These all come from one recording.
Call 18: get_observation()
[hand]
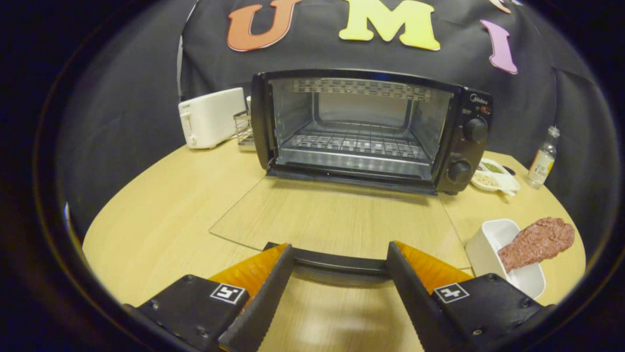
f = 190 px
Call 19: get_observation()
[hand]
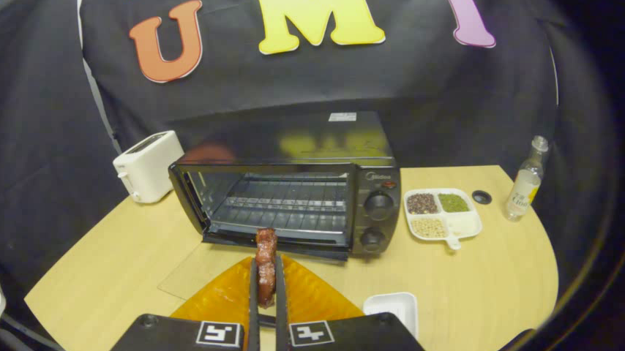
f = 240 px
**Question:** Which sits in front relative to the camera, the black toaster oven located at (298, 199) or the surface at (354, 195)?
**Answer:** the surface at (354, 195)

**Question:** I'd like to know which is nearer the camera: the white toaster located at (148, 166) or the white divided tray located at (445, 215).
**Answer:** the white divided tray

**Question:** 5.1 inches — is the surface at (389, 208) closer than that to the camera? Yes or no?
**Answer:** no

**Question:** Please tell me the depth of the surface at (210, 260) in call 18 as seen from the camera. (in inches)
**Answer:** 6.8 inches

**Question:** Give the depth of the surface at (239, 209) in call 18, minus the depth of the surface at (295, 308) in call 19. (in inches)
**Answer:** 6.8 inches

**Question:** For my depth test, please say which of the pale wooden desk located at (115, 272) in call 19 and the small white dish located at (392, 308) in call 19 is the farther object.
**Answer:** the pale wooden desk

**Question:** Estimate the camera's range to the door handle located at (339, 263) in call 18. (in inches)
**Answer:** 5.4 inches

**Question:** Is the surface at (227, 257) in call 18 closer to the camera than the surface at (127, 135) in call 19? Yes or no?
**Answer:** yes

